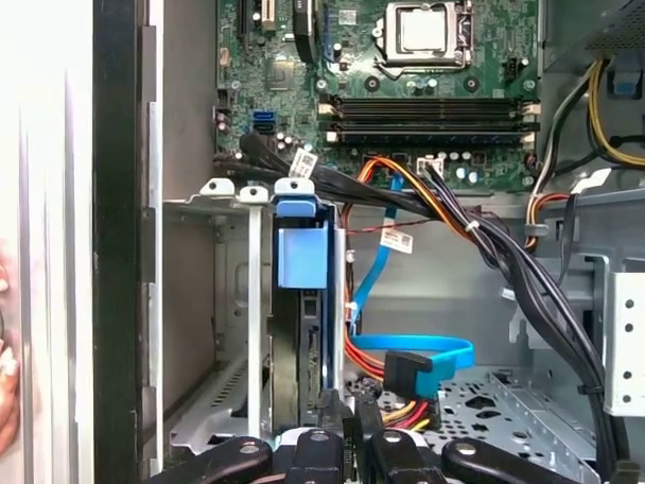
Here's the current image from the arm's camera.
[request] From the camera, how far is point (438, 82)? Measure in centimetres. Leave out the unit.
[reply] 31.7
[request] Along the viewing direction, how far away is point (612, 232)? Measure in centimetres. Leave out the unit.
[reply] 22.7
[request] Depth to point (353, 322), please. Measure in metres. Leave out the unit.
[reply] 0.263
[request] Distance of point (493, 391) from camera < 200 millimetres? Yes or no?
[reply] No
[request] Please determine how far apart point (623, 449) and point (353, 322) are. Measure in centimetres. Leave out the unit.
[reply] 14.6
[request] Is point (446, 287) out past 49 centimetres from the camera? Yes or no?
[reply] No
